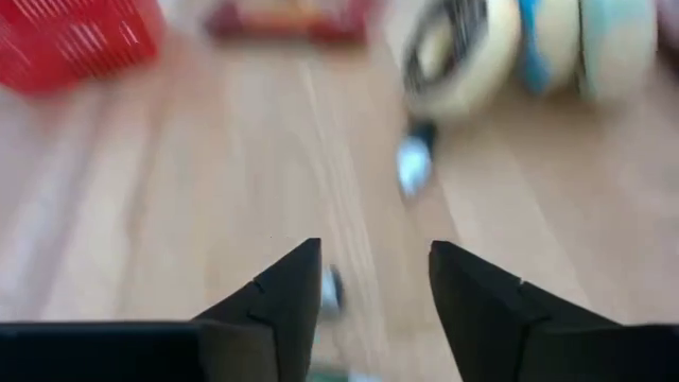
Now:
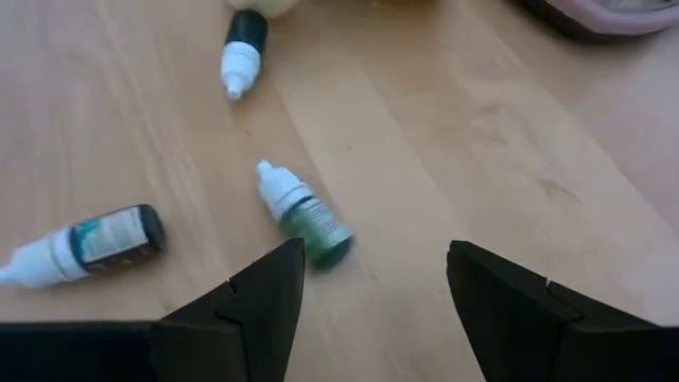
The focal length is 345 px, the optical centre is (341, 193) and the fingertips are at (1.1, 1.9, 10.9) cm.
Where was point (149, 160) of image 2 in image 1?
[338, 236]
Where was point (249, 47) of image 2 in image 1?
[423, 153]
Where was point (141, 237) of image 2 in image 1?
[335, 301]
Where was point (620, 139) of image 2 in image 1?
out of view
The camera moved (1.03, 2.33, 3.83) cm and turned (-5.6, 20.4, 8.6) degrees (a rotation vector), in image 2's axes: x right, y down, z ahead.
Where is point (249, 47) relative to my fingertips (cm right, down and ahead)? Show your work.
In image 1: (423, 153)
Lens distortion: small
With the camera's turn undone = (423, 153) rotated by (5.6, -20.4, -8.6) degrees = (290, 116)
Disparity in y = 116 - 47 = 69 px
Pixels from centre = 116 - 193 = -77 px
Depth = (focal length * move down - pixels from centre * move ahead) / disparity = (345 * 2.33 - (-77) * 3.83) / 69 = (803.85 - (-294.91)) / 69 = 1098.76 / 69 = 15.9 cm
Right of the camera = (x - centre x) * depth / focal length = (249 - 341) * 15.9 / 345 = -4.2 cm
Down from the camera = (y - centre y) * depth / focal length = (47 - 193) * 15.9 / 345 = -6.7 cm
Offset = (right, down, depth) - fingertips = (-4.2, -6.7, 15.9) - (1.1, 1.9, 10.9) = (-5.3, -8.6, 5.0) cm
Between the fingers? no
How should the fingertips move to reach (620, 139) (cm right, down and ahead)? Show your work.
In image 1: out of view, so can't triangulate
Depth: about 18.8 cm
Right of the camera: about 15.4 cm
Down from the camera: about -3.0 cm
Offset = (right, down, depth) - fingertips = (15.4, -3.0, 18.8) - (1.1, 1.9, 10.9) = (14.3, -4.9, 7.9) cm
Between the fingers? no
